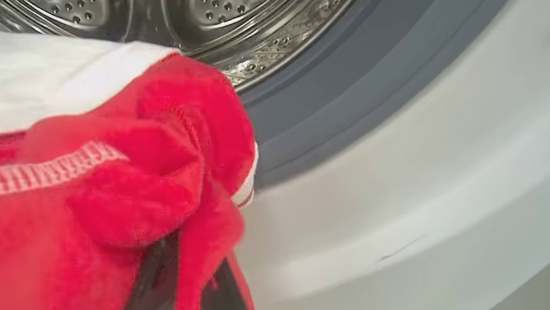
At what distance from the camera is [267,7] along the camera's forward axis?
485mm

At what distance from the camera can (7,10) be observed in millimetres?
412

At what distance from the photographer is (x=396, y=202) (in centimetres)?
23.8

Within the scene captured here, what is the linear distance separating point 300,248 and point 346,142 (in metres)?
0.081

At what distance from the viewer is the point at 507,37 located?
0.608ft

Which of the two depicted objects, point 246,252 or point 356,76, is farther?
point 246,252

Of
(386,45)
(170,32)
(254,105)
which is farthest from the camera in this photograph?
(170,32)

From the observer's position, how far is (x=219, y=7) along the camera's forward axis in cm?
47.9

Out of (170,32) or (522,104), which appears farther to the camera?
(170,32)

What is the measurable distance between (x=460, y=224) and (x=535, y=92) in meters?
0.074

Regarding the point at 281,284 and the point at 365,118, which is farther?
the point at 281,284

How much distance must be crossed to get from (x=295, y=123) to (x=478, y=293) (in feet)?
0.609

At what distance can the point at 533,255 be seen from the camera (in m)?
0.267

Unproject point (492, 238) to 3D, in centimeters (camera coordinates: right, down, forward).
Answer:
(11.8, 4.7, 24.7)

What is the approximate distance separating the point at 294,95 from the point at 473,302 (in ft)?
0.646

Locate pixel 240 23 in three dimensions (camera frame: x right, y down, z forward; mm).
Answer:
(-41, -157, 490)

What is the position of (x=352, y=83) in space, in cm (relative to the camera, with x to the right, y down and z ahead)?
(3.3, -3.1, 19.1)

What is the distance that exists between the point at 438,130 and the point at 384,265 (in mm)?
85

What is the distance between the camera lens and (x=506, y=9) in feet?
0.580

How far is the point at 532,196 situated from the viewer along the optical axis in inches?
8.97

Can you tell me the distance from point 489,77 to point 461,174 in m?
0.055

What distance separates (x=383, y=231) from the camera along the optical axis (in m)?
0.247

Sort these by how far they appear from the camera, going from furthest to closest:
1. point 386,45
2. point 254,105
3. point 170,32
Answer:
point 170,32 → point 254,105 → point 386,45
